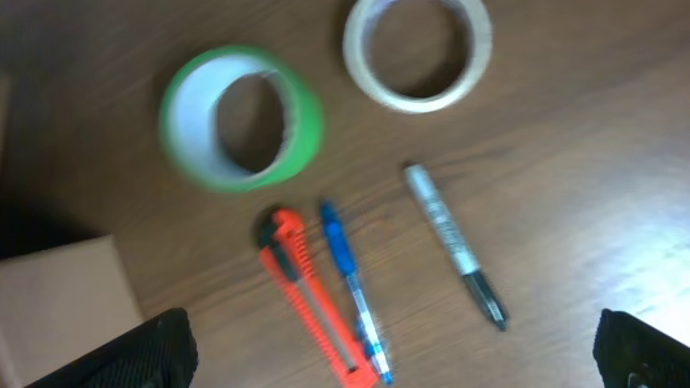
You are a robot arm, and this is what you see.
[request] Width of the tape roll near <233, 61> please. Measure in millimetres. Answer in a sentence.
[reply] The estimated width of the tape roll near <233, 61> is 94 mm.
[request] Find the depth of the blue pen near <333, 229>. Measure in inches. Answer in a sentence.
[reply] The blue pen near <333, 229> has a depth from the camera of 12.0 in.
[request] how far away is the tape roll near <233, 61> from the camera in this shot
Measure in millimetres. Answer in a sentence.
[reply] From the lens, the tape roll near <233, 61> is about 270 mm away.
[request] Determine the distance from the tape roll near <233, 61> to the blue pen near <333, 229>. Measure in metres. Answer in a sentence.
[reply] The vector from the tape roll near <233, 61> to the blue pen near <333, 229> has a length of 0.132 m.
